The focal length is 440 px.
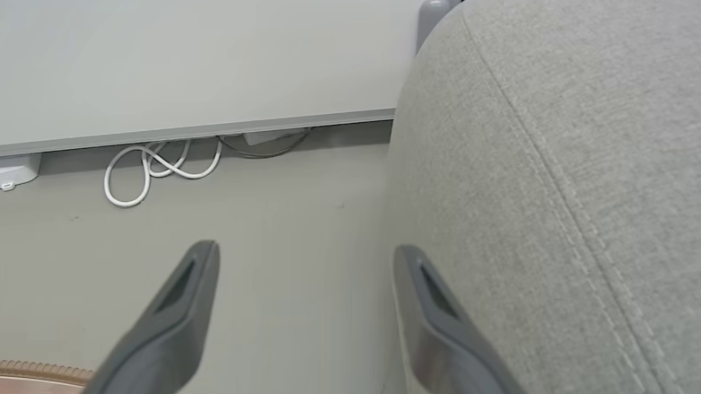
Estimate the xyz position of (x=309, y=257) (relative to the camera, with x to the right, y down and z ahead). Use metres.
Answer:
(-0.057, 0.081, 0.588)

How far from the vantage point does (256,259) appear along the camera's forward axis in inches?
23.02

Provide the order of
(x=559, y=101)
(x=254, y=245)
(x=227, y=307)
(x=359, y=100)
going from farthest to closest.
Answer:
(x=359, y=100) > (x=254, y=245) > (x=227, y=307) > (x=559, y=101)

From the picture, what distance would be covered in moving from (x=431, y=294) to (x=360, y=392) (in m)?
0.404

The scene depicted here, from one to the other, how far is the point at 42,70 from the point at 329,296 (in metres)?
0.513

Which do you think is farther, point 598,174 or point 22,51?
point 22,51

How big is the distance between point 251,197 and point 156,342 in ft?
2.041

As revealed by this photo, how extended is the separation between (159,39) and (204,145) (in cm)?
22.2

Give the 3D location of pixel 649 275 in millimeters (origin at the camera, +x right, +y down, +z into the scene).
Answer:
(93, 25, 142)

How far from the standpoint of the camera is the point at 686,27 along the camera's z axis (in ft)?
0.759

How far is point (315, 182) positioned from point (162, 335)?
2.072 feet

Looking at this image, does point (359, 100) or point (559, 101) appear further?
point (359, 100)

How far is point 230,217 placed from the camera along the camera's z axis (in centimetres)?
64.6

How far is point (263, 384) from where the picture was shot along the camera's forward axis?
45.4cm

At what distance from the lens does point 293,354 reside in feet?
1.579

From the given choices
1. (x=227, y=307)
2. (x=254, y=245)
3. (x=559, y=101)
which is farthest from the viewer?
(x=254, y=245)

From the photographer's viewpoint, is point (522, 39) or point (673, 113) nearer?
point (673, 113)

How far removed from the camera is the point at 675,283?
0.137m

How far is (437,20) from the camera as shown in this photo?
615 mm

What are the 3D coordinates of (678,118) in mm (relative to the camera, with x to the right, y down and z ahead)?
(128, -30, 182)

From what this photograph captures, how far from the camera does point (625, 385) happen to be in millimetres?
128

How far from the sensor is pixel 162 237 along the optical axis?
616 millimetres

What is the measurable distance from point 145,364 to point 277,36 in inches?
23.57
